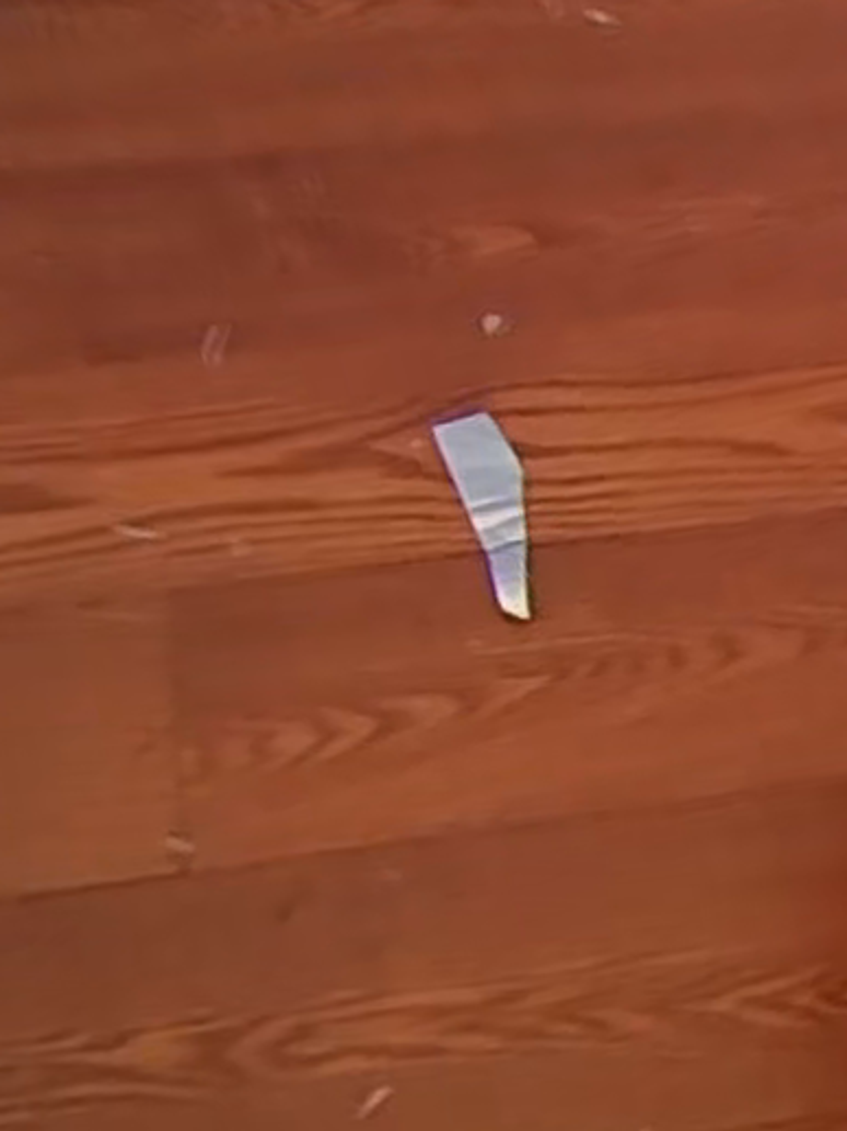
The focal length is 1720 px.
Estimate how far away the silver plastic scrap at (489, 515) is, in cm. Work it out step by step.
Endpoints: (452, 418), (530, 618)
Real size ≈ 10.6 cm
Apparent size = √((530 − 452)² + (618 − 418)²) = 215 px
Depth = focal length × real size / apparent size = 1720 × 10.6 / 215 = 84.8 cm
